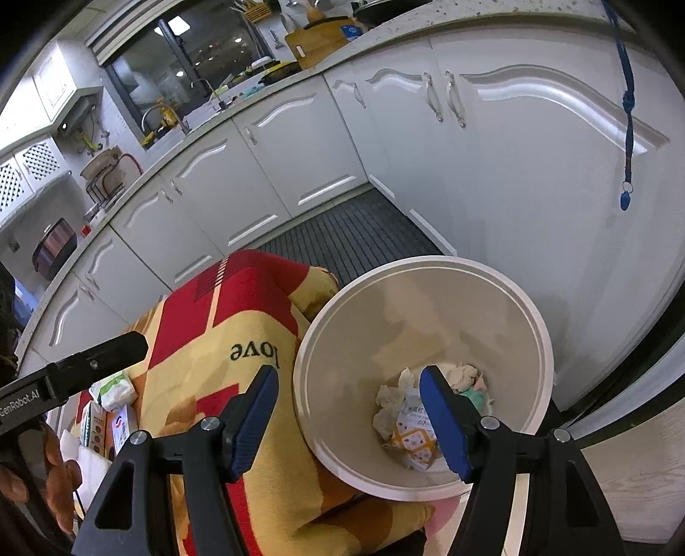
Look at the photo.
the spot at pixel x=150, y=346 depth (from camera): 314 mm
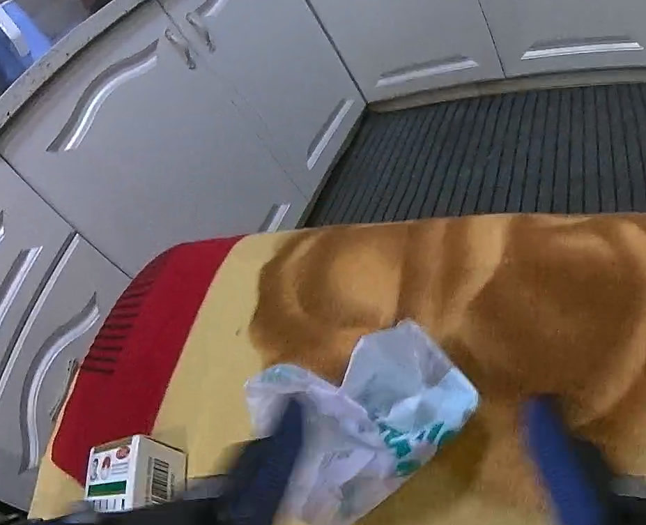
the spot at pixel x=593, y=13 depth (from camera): 775 mm
